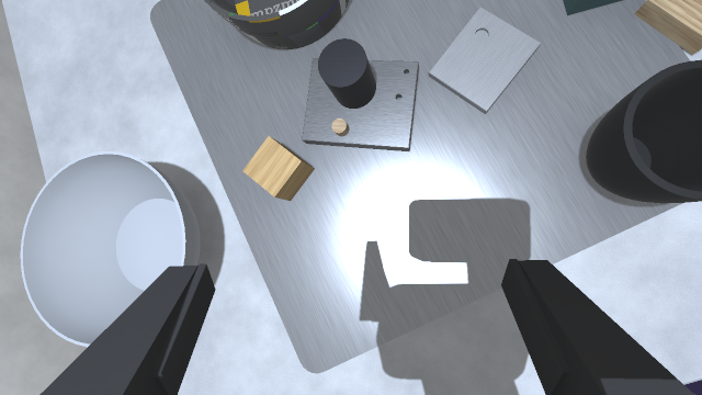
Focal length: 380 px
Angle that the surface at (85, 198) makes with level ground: 64°
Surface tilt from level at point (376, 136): 0°
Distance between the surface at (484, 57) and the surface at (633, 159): 15.3 centimetres
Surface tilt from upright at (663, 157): 22°
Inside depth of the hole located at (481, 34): 0.3 centimetres
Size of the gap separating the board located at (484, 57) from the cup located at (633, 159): 7.5 centimetres
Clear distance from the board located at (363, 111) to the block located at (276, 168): 1.4 centimetres
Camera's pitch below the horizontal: 77°
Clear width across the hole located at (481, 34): 1.1 centimetres
